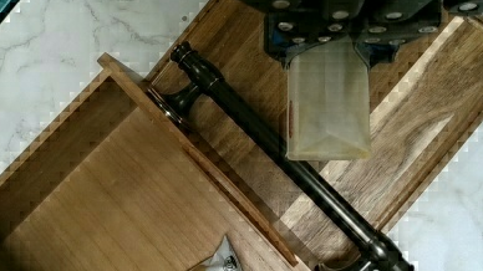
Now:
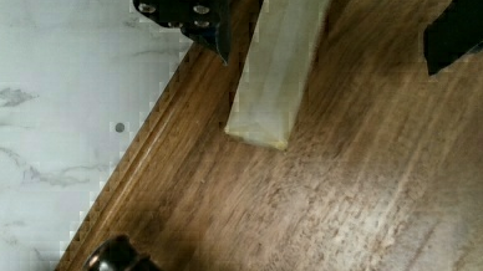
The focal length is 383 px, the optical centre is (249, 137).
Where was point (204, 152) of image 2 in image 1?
[226, 31]
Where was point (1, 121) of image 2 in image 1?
[123, 7]
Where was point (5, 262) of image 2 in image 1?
hidden
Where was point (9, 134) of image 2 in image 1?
[126, 15]
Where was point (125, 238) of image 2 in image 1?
[189, 44]
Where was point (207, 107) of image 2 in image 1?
[230, 10]
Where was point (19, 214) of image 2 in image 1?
[126, 55]
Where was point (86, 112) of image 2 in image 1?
[168, 8]
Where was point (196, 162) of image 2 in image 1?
[221, 36]
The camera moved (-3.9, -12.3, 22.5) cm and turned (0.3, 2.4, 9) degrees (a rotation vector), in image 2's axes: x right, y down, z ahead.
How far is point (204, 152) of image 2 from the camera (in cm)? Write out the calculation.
In image 1: (226, 31)
Lens distortion: small
Without the rotation = (226, 31) rotated by (-0.3, -2.4, -9) degrees = (194, 39)
Disparity in y = 39 − 152 = -113 px
Pixels from centre = 39 − 137 = -98 px
Depth = (focal length × move down − pixels from centre × move ahead) ÷ disparity = (383 × (-12.3) − (-98) × 22.5) ÷ (-113) = (-4710.9 − (-2205)) ÷ (-113) = -2505.9 ÷ (-113) = 22.2 cm
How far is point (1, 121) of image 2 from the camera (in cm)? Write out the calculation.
In image 1: (123, 7)
Lens distortion: small
Without the rotation = (123, 7) rotated by (-0.3, -2.4, -9) degrees = (86, 30)
Disparity in y = 30 − 121 = -91 px
Pixels from centre = 30 − 137 = -107 px
Depth = (focal length × move down − pixels from centre × move ahead) ÷ disparity = (383 × (-12.3) − (-107) × 22.5) ÷ (-91) = (-4710.9 − (-2407.5)) ÷ (-91) = -2303.4 ÷ (-91) = 25.3 cm
